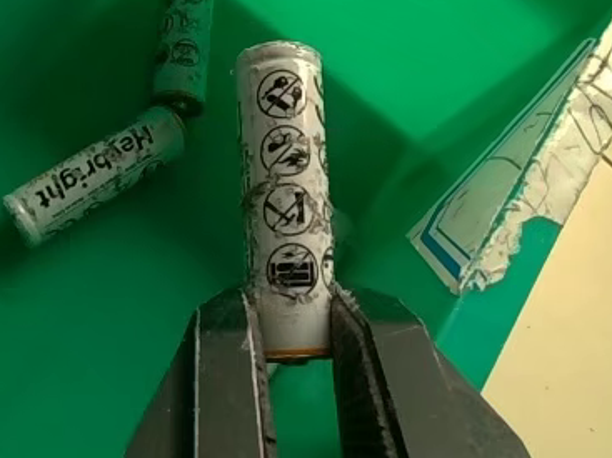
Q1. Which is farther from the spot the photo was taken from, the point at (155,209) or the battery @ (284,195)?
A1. It's the point at (155,209).

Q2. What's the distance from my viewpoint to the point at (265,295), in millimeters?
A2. About 98 mm from the camera.

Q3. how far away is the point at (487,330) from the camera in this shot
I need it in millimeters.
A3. The depth is 120 mm.

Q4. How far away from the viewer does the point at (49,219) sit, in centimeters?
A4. Around 15 cm.

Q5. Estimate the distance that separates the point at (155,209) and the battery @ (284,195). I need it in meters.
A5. Best guess: 0.08 m.

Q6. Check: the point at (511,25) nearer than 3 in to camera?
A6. no

